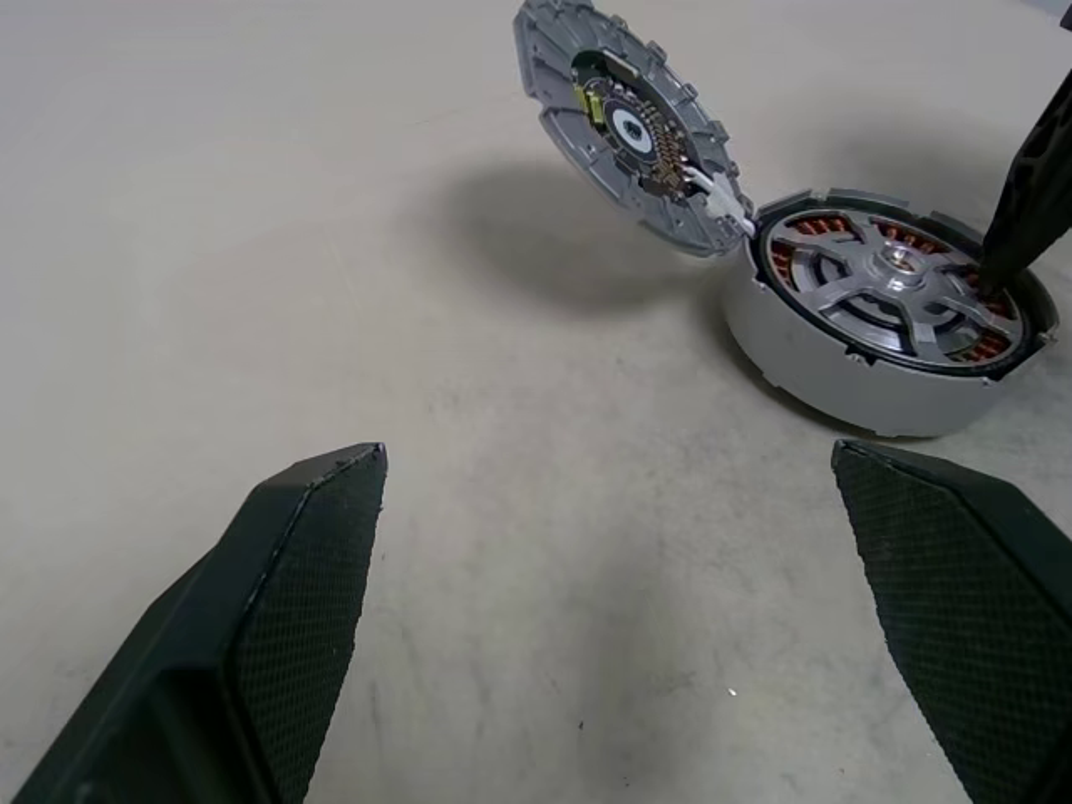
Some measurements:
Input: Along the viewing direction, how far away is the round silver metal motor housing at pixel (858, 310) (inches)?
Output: It's roughly 7.4 in from the lens.
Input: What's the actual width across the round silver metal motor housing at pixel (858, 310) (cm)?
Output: Somewhere near 8.3 cm.
